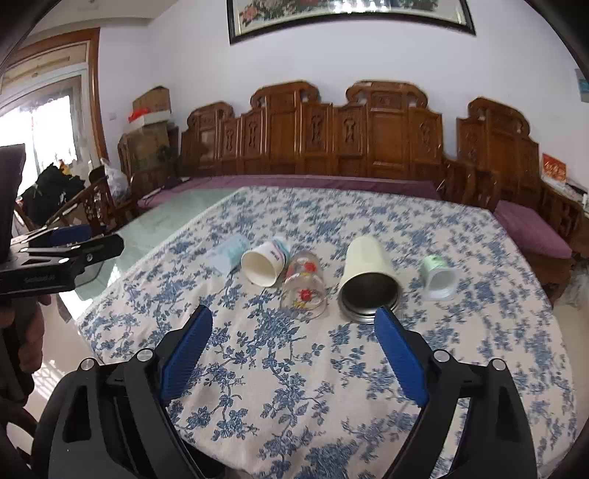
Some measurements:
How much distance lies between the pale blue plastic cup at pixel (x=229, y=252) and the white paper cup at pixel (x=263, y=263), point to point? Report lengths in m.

0.088 metres.

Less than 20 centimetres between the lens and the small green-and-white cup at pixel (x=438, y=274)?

Nope.

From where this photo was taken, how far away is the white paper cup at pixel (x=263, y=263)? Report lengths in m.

0.380 metres.

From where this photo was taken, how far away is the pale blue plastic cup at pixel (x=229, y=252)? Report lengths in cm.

42.8 centimetres.

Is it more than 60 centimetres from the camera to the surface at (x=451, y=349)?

Nope.

